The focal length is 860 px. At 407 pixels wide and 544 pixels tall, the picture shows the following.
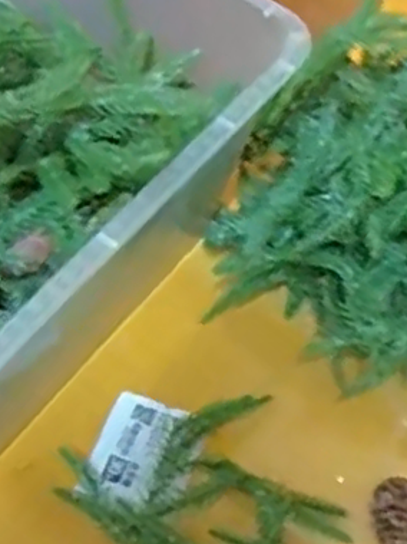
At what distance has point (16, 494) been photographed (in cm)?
40.5

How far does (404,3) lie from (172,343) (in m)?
0.349

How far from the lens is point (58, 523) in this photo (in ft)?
1.330

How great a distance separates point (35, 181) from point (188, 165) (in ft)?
0.242

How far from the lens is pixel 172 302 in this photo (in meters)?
0.475

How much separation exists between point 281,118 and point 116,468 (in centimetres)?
18.5

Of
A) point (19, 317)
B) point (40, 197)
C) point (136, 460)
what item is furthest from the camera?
point (136, 460)

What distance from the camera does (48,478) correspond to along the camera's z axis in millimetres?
410

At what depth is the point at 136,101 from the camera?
0.382 metres

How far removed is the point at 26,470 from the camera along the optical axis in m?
0.410

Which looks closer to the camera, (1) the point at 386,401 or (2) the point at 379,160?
(2) the point at 379,160

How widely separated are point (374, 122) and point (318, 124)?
2.9 cm

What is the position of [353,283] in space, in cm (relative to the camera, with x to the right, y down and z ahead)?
(7.1, 0.6, 41.1)

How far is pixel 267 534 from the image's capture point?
366mm

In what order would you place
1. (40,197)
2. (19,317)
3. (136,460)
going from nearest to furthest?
(19,317) → (40,197) → (136,460)

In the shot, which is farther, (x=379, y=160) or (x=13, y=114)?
(x=379, y=160)

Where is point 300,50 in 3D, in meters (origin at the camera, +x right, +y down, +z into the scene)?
(0.043, -0.099, 0.383)

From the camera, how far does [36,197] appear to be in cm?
37.2

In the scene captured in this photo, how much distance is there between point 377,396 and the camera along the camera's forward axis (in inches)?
16.91

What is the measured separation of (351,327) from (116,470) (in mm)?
131

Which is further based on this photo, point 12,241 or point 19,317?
point 12,241

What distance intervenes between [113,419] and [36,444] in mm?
39

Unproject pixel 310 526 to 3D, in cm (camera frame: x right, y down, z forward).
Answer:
(4.7, 11.1, 37.7)
